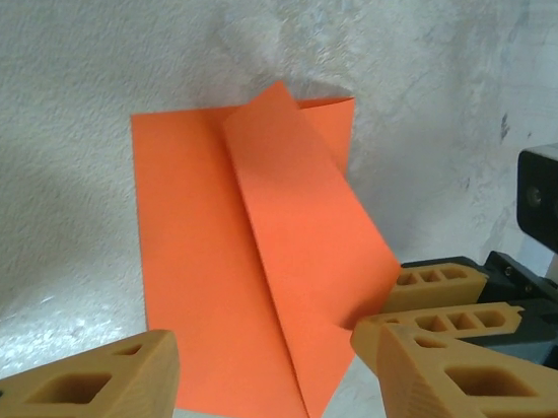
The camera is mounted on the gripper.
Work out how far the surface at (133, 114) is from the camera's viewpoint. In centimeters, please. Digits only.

9.9

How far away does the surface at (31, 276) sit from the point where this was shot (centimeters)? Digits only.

9.4

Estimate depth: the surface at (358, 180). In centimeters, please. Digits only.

19.1

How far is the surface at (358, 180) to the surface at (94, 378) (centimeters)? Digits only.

14.7

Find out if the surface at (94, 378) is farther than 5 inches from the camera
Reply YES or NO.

NO

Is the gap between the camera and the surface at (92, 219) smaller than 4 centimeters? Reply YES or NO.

NO

